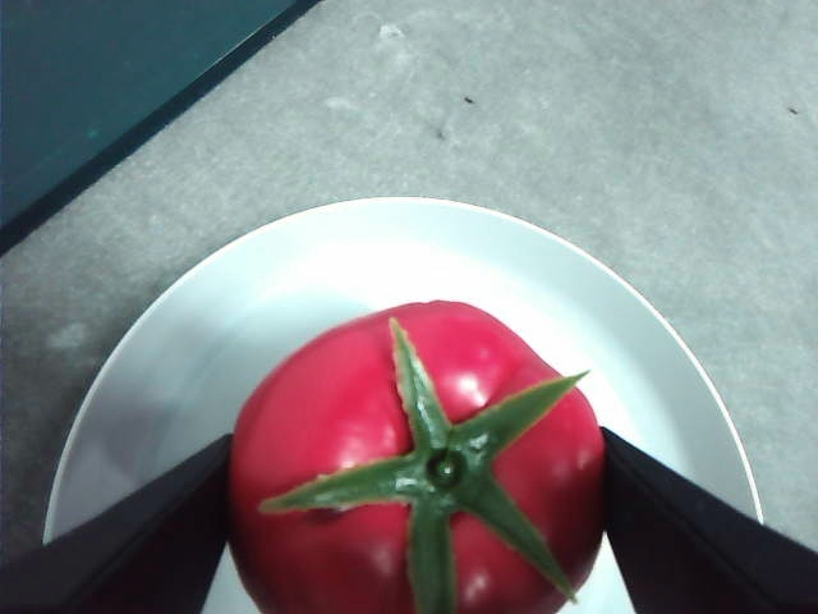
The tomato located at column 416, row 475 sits 0.025 meters from the gripper's fingertips.
